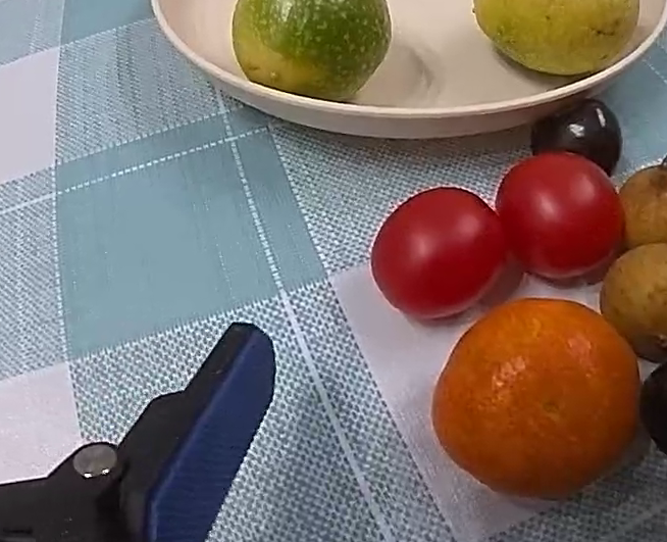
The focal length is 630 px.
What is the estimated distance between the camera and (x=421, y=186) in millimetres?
179

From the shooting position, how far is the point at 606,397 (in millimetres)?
107

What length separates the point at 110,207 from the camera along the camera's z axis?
0.18 m

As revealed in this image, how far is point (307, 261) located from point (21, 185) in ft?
0.34

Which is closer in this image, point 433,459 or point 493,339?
point 493,339

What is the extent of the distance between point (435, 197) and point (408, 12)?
0.11 metres

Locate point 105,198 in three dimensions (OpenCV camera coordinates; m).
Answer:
(-0.072, -0.020, 0.187)

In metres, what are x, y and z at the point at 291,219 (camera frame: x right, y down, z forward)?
(-0.012, -0.014, 0.176)

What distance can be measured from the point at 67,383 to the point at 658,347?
0.475 ft

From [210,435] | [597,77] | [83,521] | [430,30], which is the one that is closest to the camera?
[83,521]

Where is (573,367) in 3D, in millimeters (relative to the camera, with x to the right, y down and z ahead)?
(43, 19, 108)

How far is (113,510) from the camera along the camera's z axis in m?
0.08

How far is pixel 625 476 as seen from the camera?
126 millimetres

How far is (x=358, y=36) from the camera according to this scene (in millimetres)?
165

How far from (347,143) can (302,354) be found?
0.233 ft

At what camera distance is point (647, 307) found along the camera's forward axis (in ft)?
0.41

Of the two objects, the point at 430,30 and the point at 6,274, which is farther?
the point at 430,30

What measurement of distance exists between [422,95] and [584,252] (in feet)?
0.27

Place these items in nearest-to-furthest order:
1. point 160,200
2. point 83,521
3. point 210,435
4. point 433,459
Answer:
point 83,521, point 210,435, point 433,459, point 160,200

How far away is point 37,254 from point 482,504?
0.14 metres

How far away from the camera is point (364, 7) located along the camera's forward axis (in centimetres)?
16.3

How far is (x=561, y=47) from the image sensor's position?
0.17m

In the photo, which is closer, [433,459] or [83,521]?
[83,521]
